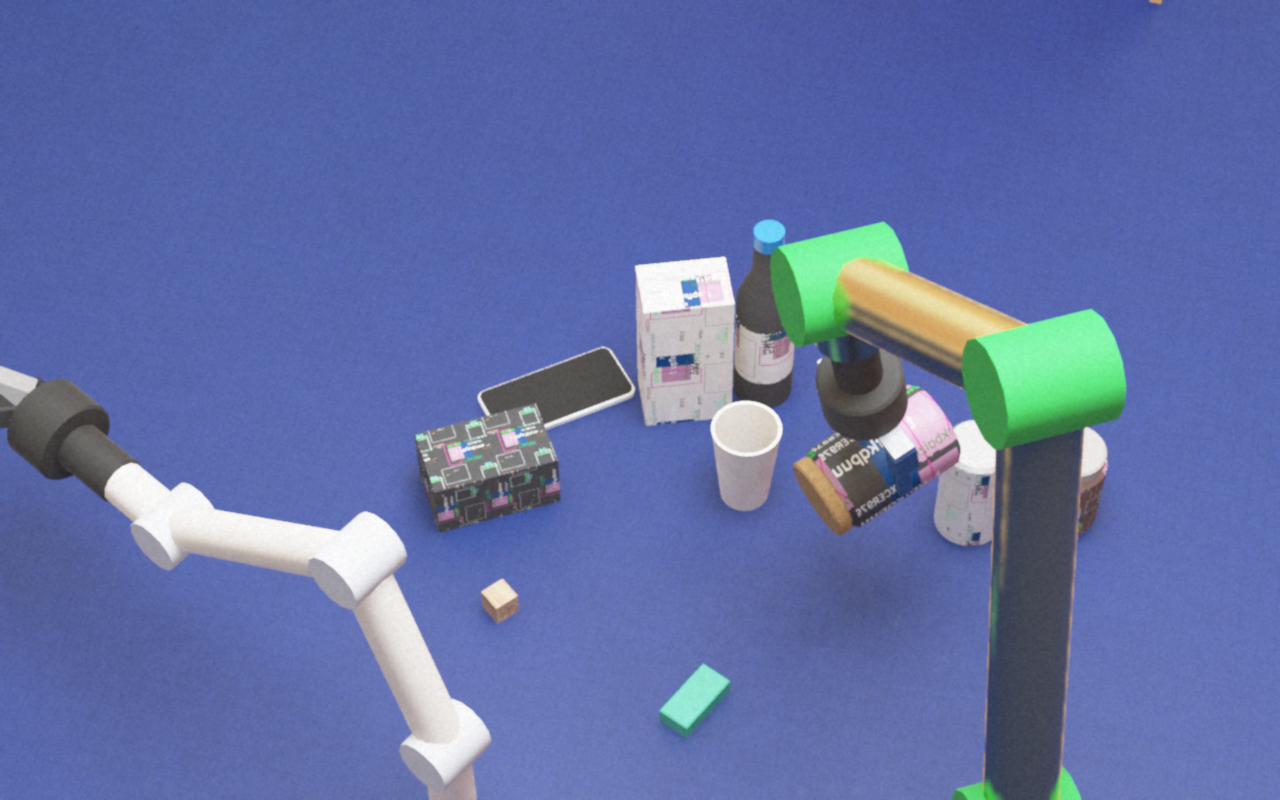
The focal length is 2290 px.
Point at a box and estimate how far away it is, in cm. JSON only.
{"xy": [684, 340], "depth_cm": 225.7}
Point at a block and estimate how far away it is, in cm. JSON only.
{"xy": [500, 601], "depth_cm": 218.1}
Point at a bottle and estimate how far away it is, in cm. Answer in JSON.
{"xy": [762, 328], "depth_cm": 226.8}
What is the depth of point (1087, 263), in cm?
249.0
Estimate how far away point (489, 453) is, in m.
2.244
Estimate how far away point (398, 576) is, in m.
2.232
